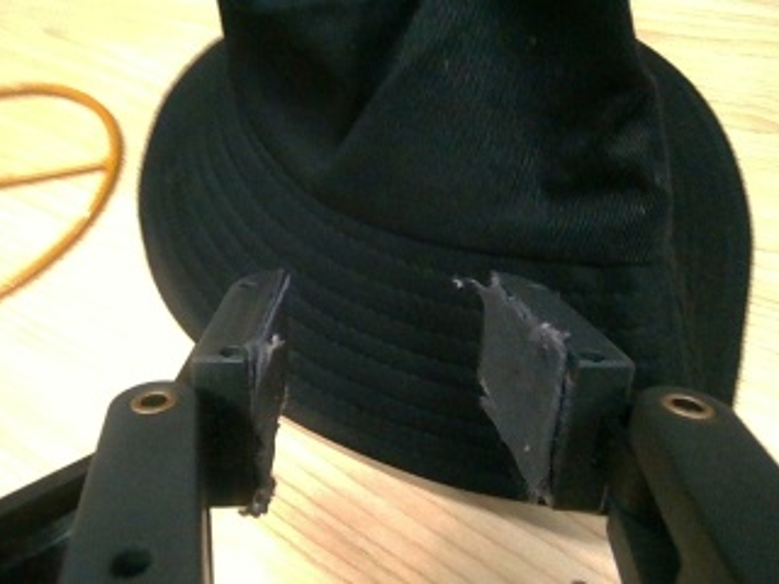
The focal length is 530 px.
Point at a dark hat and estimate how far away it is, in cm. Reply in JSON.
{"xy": [407, 144], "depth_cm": 14.6}
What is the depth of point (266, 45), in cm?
16.7
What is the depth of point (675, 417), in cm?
6.5
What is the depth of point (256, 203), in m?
0.199
